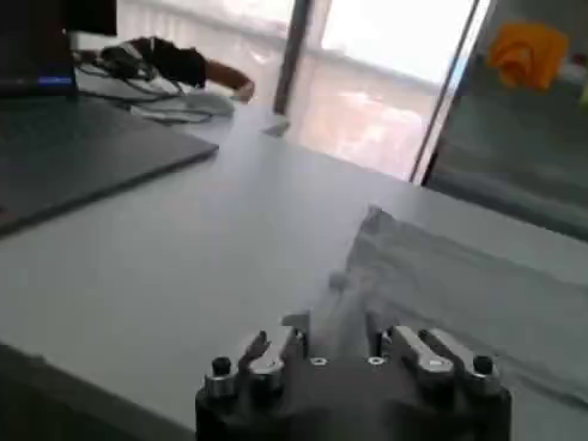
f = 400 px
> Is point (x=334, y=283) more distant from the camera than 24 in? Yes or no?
No
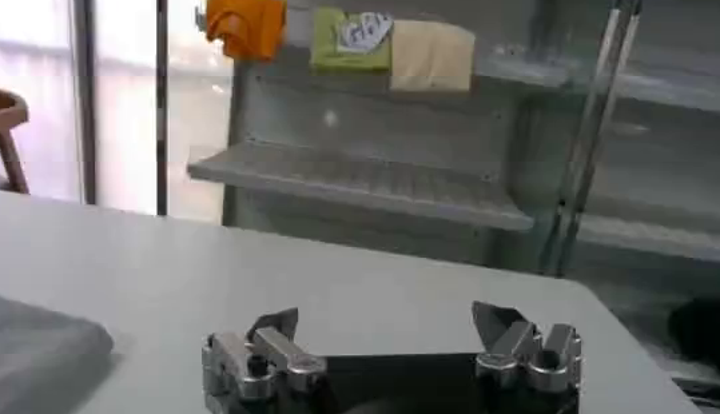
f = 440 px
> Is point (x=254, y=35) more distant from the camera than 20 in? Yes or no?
Yes
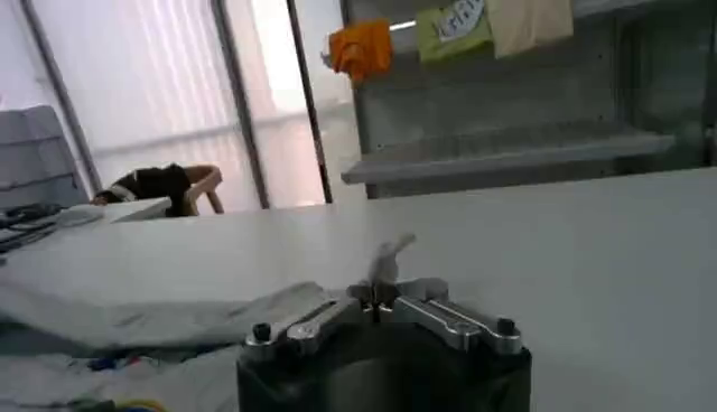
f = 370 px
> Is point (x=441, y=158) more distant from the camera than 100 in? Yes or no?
No
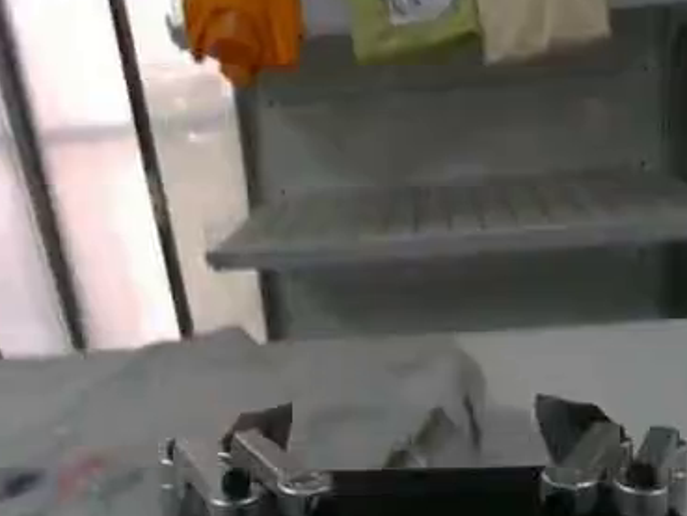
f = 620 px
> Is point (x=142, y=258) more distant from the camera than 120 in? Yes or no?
No
